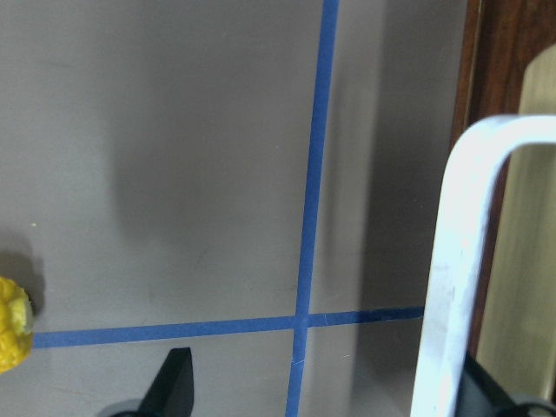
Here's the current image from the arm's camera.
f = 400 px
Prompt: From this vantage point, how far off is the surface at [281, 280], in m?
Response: 0.274 meters

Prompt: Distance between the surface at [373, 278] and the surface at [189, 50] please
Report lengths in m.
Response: 0.196 meters

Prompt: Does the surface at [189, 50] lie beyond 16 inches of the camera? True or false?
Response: False

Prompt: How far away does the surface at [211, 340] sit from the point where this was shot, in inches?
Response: 10.6 inches

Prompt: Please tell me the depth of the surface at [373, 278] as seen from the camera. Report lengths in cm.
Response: 29.5 centimeters

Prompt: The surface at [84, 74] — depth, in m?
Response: 0.213 meters

